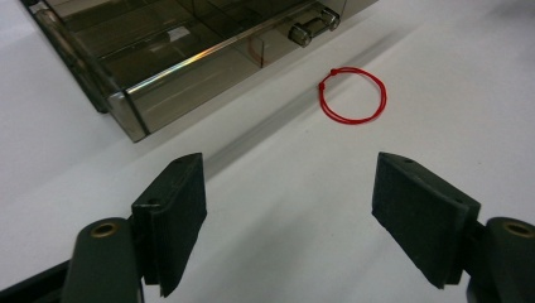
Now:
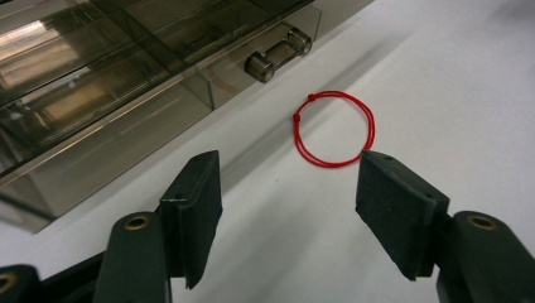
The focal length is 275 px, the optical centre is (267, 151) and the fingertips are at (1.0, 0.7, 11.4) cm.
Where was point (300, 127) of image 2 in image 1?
[324, 93]
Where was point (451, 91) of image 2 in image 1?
[451, 72]
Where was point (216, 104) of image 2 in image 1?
[264, 62]
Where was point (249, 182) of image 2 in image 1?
[284, 131]
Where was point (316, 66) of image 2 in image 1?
[336, 49]
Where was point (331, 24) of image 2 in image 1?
[353, 10]
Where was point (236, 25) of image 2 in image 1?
[271, 12]
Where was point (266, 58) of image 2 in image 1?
[305, 28]
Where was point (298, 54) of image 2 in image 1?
[328, 28]
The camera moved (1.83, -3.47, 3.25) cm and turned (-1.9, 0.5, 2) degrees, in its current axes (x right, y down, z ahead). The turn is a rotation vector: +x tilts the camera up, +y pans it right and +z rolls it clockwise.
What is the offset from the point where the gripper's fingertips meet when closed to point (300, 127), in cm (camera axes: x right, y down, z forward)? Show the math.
Same point in image 1: (324, 93)
Lens distortion: small
With the camera's turn undone = (324, 93) rotated by (1.9, -0.5, -2) degrees = (320, 82)
Disparity in y = 82 - 127 = -45 px
Pixels from centre = 82 - 151 = -69 px
Depth = (focal length · move down - pixels from centre · move ahead) / disparity = (275 · (-3.47) - (-69) · 3.25) / (-45) = (-954.25 - (-224.25)) / (-45) = -730 / (-45) = 16.2 cm
Right of the camera = (x - centre x) · depth / focal length = (300 - 267) · 16.2 / 275 = 1.9 cm
Down from the camera = (y - centre y) · depth / focal length = (127 - 151) · 16.2 / 275 = -1.4 cm
From the fingertips = (right, down, depth) - fingertips = (1.9, -1.4, 16.2) - (1.0, 0.7, 11.4) = (0.9, -2.1, 4.8) cm
If I closed now, would that point be between the fingertips? no
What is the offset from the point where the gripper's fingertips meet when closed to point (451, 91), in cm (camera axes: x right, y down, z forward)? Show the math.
Same point in image 1: (451, 72)
Lens distortion: small
With the camera's turn undone = (451, 72) rotated by (1.9, -0.5, -2) degrees = (446, 56)
Disparity in y = 56 - 91 = -35 px
Pixels from centre = 56 - 151 = -95 px
Depth = (focal length · move down - pixels from centre · move ahead) / disparity = (275 · (-3.47) - (-95) · 3.25) / (-35) = (-954.25 - (-308.75)) / (-35) = -645.5 / (-35) = 18.4 cm
Right of the camera = (x - centre x) · depth / focal length = (451 - 267) · 18.4 / 275 = 12.3 cm
Down from the camera = (y - centre y) · depth / focal length = (91 - 151) · 18.4 / 275 = -4.0 cm
From the fingertips = (right, down, depth) - fingertips = (12.3, -4.0, 18.4) - (1.0, 0.7, 11.4) = (11.3, -4.7, 7.0) cm
If I closed now, would that point be between the fingertips? no
